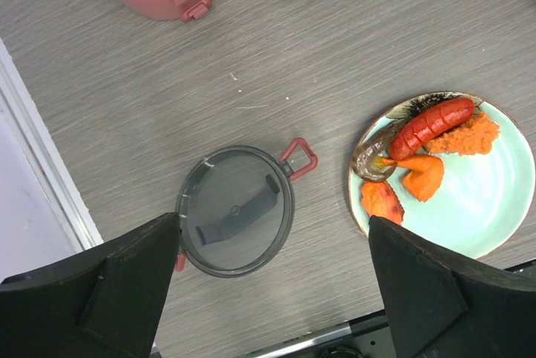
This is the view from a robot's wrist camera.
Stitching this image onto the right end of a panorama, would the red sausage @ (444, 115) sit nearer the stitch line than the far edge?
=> No
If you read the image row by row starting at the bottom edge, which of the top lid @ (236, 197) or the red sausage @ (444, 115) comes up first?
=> The top lid
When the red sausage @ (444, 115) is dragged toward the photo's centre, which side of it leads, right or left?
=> Left
